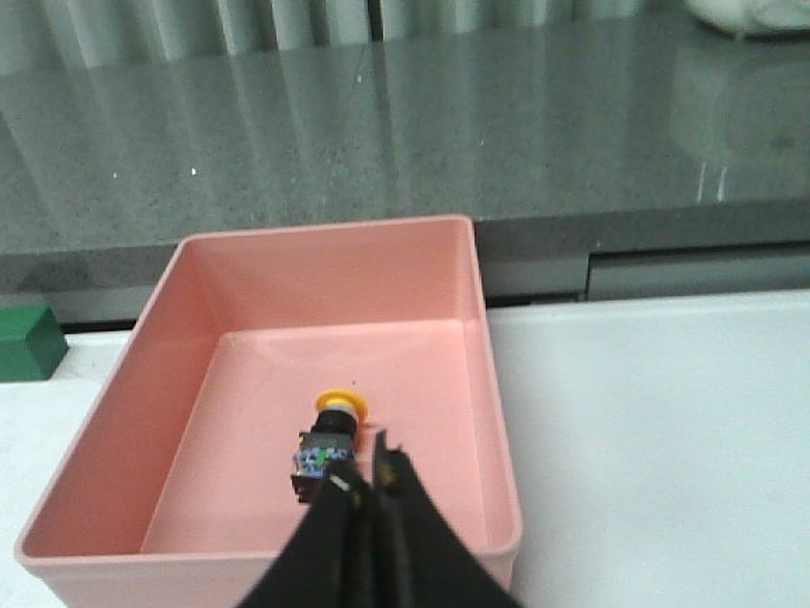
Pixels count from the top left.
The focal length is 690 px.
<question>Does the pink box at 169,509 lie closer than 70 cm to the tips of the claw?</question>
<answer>Yep.</answer>
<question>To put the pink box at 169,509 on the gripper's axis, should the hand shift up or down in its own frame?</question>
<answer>Down.</answer>
